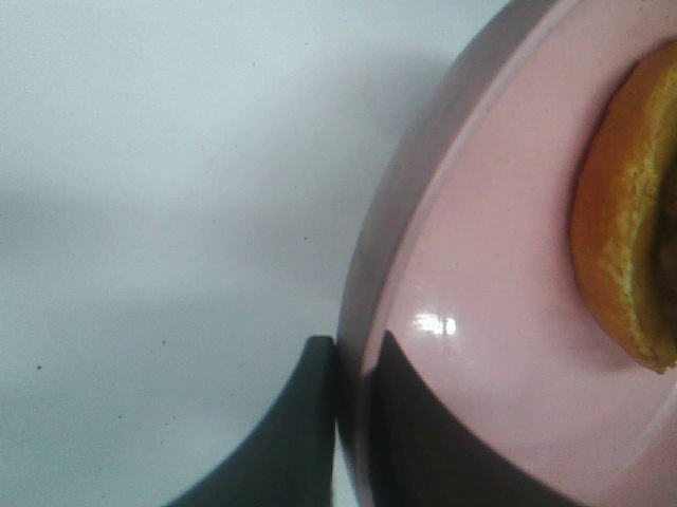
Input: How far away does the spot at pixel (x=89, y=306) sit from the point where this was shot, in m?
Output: 0.191 meters
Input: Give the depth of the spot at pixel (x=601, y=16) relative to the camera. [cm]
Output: 11.9 centimeters
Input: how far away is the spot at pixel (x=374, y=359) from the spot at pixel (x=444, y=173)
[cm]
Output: 3.5 centimeters
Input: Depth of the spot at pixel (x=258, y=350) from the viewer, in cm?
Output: 23.9 centimeters
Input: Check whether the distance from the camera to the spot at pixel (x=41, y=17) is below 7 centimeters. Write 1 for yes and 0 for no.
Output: 0
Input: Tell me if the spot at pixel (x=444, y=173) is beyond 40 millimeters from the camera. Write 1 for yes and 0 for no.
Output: 1
